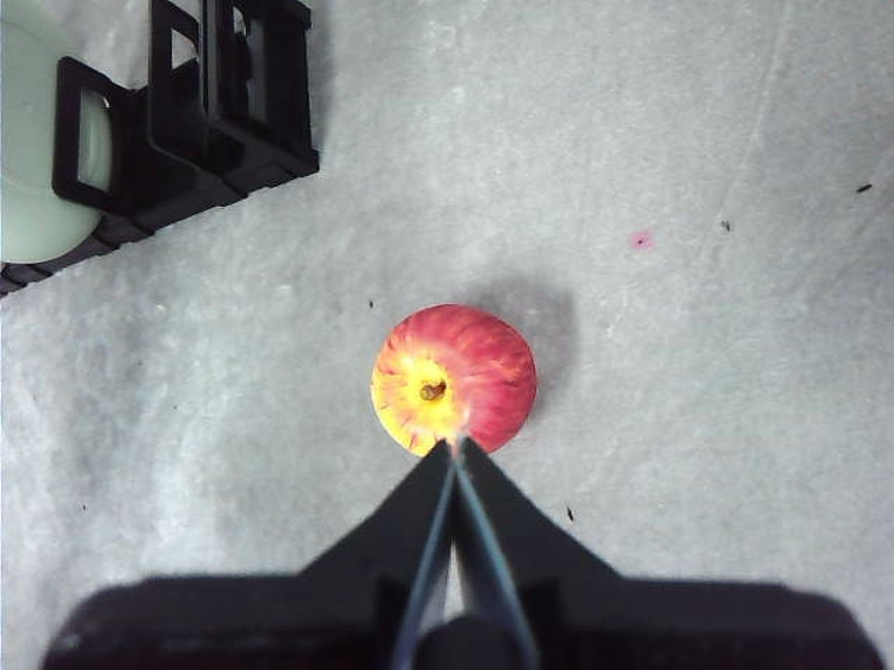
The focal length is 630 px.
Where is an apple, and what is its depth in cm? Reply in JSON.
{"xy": [454, 376], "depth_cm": 26.9}
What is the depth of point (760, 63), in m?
0.284
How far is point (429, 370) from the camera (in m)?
0.279
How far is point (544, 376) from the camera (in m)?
0.316
